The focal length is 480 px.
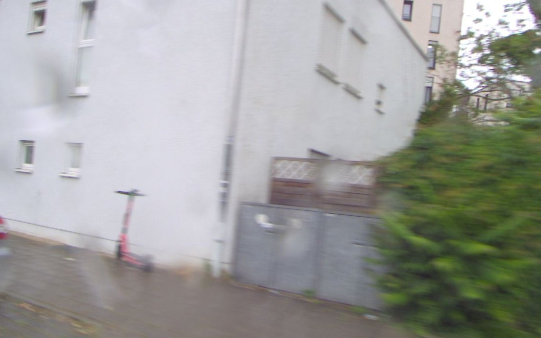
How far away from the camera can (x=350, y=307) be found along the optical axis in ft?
20.9

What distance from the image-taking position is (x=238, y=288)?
280 inches

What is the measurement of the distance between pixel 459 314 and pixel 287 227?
8.63ft

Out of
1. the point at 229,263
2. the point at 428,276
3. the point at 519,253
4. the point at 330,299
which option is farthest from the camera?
the point at 229,263

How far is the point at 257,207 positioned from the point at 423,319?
10.2ft

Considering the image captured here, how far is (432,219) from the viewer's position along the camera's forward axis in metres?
5.55

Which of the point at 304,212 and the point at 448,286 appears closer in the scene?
the point at 448,286

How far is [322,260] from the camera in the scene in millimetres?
6696

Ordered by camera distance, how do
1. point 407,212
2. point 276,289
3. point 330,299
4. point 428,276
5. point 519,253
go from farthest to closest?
1. point 276,289
2. point 330,299
3. point 407,212
4. point 428,276
5. point 519,253

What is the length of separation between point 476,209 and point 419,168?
0.82 metres

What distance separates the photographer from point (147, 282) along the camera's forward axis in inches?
268

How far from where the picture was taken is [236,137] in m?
7.66

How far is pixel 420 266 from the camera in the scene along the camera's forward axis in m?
5.48

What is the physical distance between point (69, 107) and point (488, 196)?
7974mm

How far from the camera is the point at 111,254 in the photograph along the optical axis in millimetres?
8879

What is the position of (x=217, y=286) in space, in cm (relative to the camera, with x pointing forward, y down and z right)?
(728, 173, -81)

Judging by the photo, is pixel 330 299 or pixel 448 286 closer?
pixel 448 286

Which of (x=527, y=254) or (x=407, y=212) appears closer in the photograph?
(x=527, y=254)

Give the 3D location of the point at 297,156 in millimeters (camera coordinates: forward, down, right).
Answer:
(9197, -223, 514)

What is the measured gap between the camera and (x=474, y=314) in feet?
17.6

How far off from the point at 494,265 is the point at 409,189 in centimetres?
129

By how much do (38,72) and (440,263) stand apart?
9157 millimetres

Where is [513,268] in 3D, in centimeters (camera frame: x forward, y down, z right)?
(530, 105, 265)
